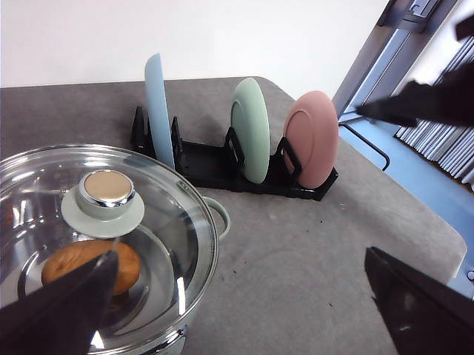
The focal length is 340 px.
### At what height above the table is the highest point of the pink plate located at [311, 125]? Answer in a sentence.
Measured up from the table, the highest point of the pink plate located at [311, 125] is at 20.0 cm.

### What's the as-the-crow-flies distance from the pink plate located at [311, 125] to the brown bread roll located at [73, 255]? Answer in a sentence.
A string stretched from the pink plate located at [311, 125] to the brown bread roll located at [73, 255] would measure 45.4 cm.

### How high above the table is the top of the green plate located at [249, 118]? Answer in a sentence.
The top of the green plate located at [249, 118] is 19.2 cm above the table.

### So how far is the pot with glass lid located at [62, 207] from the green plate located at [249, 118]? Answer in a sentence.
As the crow flies, the pot with glass lid located at [62, 207] to the green plate located at [249, 118] is 33.8 cm.

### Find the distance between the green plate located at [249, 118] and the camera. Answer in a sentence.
The green plate located at [249, 118] is at a depth of 56.4 cm.

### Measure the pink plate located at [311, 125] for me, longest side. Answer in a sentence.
The true length of the pink plate located at [311, 125], not its pixel size, is 19.2 cm.

